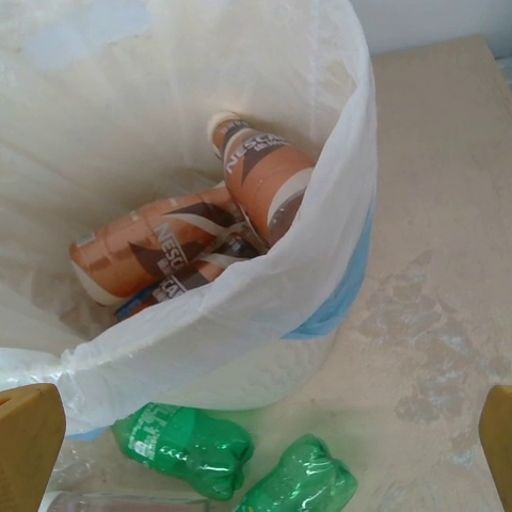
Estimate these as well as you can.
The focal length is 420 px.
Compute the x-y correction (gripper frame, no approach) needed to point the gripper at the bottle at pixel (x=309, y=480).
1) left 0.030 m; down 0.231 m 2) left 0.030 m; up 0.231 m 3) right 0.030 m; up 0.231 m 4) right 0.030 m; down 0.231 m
4

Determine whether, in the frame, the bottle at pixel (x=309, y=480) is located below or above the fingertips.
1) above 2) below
2

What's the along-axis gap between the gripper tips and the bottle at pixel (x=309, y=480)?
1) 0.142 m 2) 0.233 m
1

